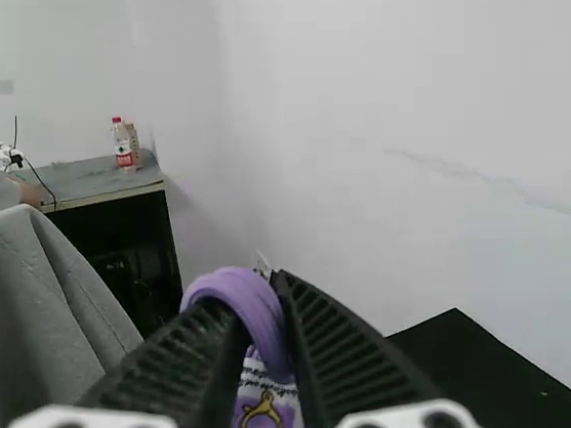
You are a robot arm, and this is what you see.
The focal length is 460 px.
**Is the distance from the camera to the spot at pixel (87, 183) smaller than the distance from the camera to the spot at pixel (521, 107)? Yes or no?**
No

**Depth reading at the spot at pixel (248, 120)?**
I'd estimate 157.0cm.

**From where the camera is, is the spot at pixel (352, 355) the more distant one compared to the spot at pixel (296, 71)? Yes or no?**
No

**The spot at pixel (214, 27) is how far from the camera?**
Maybe 164.7cm.

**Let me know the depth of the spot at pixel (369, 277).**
Around 101.3cm.

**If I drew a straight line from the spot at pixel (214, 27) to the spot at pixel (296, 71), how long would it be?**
Roughly 66.1cm.

